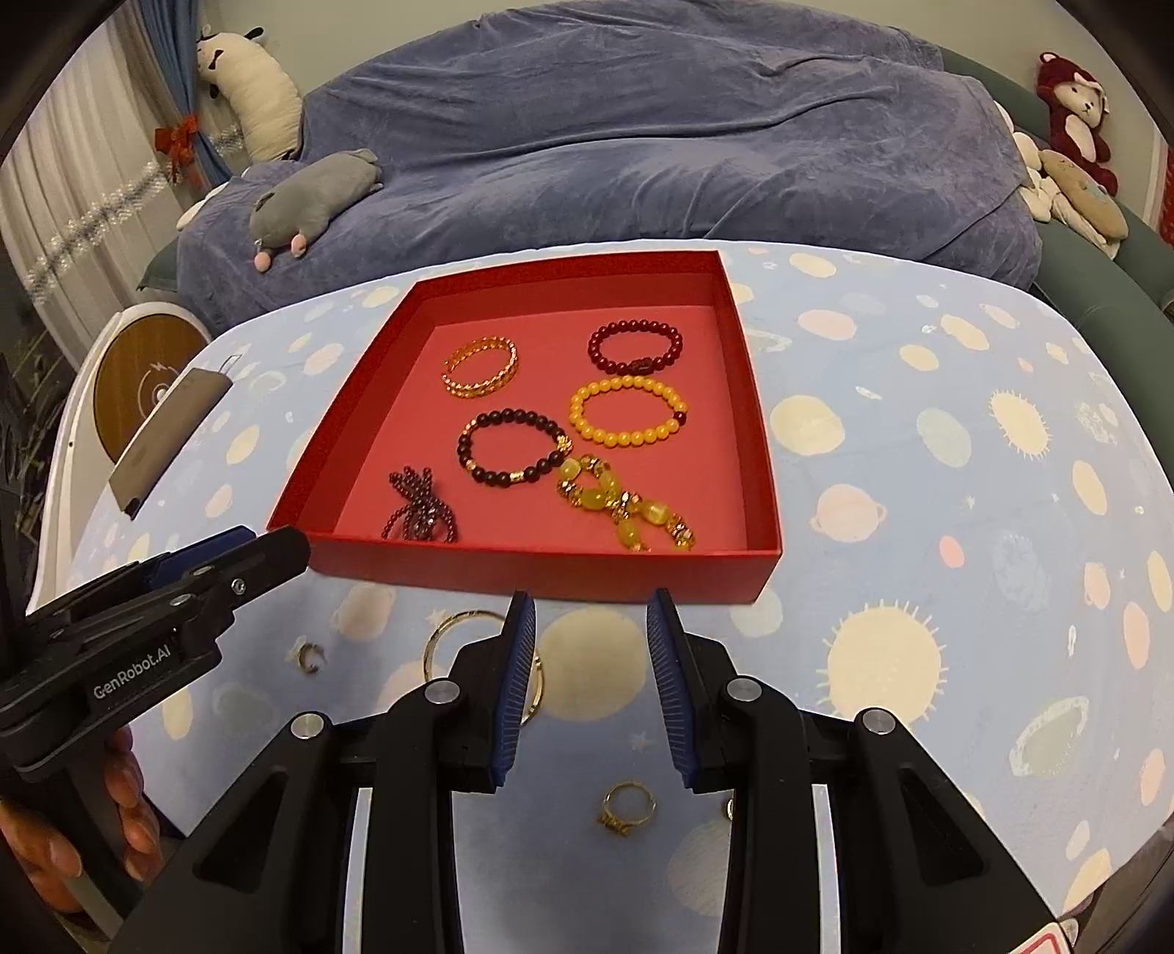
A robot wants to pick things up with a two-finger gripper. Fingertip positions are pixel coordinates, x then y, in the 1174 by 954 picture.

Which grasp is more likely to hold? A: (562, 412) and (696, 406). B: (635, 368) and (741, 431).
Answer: A

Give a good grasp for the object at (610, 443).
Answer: [[578, 385], [680, 450]]

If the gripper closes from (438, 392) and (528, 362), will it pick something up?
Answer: Yes

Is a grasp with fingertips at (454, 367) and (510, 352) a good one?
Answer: No

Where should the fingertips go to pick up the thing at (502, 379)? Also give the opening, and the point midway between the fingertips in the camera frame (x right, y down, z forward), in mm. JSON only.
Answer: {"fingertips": [[431, 390], [531, 349]], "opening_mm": 78, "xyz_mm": [-78, -90, 314]}

